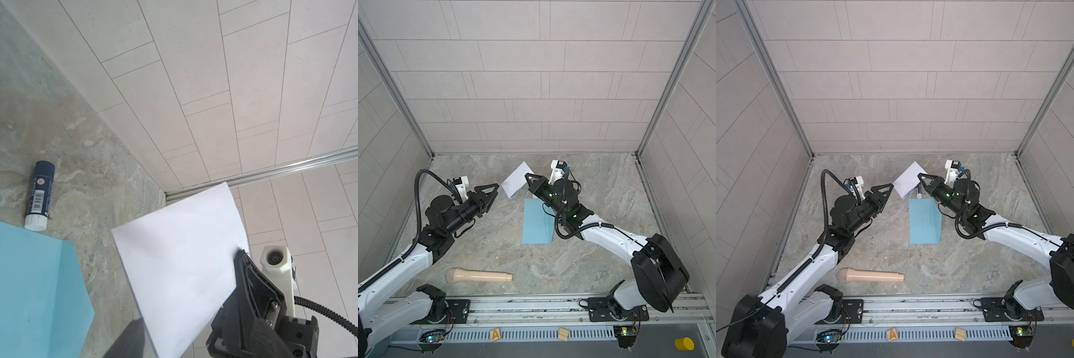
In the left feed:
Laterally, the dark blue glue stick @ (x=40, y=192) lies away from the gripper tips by 22.2 cm left.
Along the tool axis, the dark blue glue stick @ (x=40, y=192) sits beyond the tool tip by 23.1 cm.
